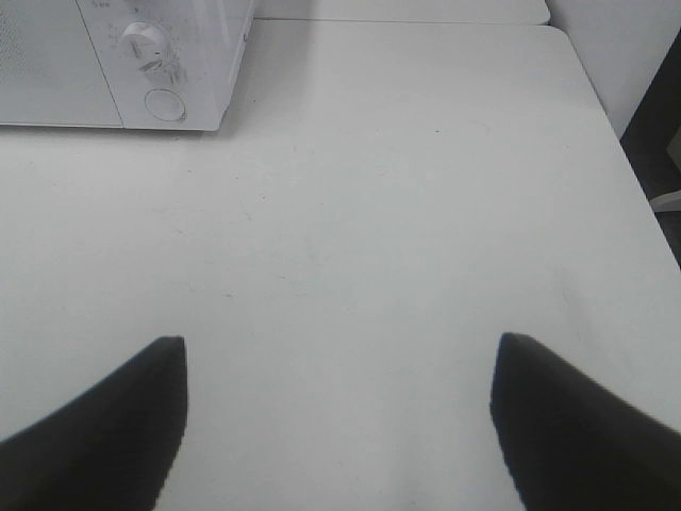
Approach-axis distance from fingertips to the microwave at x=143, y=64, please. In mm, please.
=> About 371mm.
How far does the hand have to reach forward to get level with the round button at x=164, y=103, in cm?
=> 41.1cm.
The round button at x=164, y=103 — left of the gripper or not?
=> Yes.
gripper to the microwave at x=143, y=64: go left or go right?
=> Pretty sure it's left.
